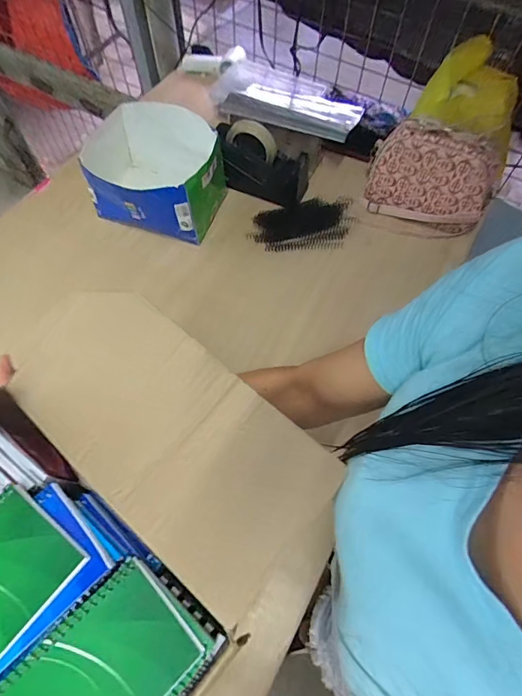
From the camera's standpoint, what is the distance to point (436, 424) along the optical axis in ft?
0.829

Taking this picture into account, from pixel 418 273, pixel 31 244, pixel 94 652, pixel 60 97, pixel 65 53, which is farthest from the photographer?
pixel 60 97

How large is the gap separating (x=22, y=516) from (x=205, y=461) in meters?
0.137

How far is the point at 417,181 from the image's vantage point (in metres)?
0.852

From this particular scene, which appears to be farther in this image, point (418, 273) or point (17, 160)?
point (17, 160)

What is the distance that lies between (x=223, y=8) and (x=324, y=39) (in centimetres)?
27.8

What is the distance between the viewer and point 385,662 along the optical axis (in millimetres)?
231

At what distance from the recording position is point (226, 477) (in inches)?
12.99

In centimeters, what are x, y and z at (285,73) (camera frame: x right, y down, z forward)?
(6.3, -70.3, 108.0)

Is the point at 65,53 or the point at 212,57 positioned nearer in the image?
the point at 212,57

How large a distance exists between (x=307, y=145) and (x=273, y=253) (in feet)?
0.856

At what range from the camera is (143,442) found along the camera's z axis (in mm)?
340

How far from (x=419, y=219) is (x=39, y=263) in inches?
29.93

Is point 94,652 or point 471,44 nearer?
point 94,652

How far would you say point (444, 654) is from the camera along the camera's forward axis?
20.8cm

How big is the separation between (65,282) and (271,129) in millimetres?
517

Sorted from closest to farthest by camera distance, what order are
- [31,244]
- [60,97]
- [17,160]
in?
[31,244]
[60,97]
[17,160]

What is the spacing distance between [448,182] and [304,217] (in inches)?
11.32

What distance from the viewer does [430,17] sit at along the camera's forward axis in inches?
39.10

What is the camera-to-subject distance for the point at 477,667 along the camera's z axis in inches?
7.69

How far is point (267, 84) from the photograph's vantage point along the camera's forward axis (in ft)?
3.498

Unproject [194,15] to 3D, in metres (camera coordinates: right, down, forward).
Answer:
(-0.171, -0.857, 1.086)

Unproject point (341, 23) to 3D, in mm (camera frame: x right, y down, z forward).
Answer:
(200, -805, 1046)
